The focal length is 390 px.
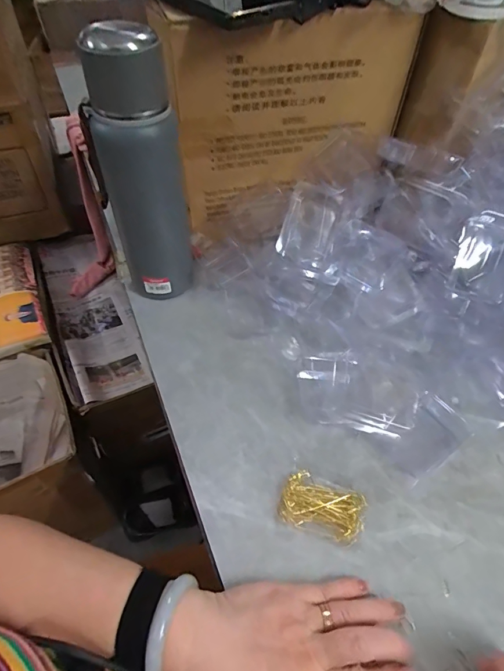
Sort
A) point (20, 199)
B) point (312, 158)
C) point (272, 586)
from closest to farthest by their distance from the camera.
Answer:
1. point (272, 586)
2. point (312, 158)
3. point (20, 199)

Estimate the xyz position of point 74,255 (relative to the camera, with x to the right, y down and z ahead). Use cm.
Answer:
(-53.4, -24.2, 116.1)

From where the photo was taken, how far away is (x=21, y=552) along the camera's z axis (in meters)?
0.294

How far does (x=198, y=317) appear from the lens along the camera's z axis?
1.613 feet

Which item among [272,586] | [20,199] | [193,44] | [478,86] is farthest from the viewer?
[20,199]

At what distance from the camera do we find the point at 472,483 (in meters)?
0.375

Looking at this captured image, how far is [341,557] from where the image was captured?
326 mm

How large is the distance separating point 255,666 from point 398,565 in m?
0.141

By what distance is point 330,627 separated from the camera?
278mm

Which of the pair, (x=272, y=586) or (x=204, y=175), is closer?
(x=272, y=586)

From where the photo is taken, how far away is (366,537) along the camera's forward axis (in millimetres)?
337

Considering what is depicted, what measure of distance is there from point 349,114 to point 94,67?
0.995ft

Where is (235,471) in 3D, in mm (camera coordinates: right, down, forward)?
(-16, 129, 370)

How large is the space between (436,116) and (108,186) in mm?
397

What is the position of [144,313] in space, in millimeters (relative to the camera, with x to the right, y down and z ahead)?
(-136, -28, 492)

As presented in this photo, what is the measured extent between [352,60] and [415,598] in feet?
1.741

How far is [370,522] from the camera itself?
346mm

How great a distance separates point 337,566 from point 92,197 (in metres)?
0.966

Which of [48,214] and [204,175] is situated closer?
[204,175]

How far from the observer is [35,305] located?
88.8 centimetres

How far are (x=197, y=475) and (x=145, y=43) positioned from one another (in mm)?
377

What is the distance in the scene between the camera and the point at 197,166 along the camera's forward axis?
47.5cm

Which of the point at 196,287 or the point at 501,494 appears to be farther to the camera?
the point at 196,287
